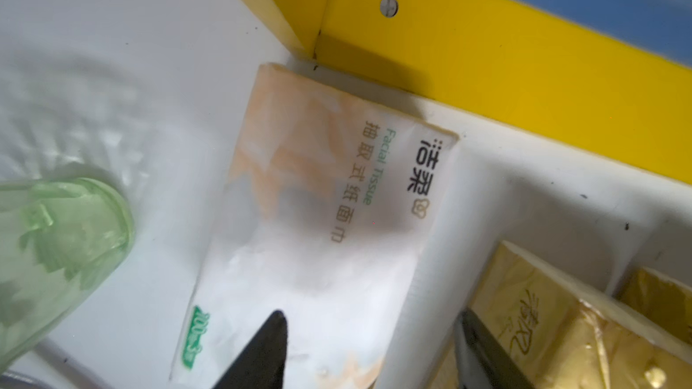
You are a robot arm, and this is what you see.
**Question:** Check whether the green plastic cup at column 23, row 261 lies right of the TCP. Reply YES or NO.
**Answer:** NO

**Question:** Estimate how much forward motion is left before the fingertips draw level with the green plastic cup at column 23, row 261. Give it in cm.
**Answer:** The green plastic cup at column 23, row 261 is 1.6 centimeters ahead.

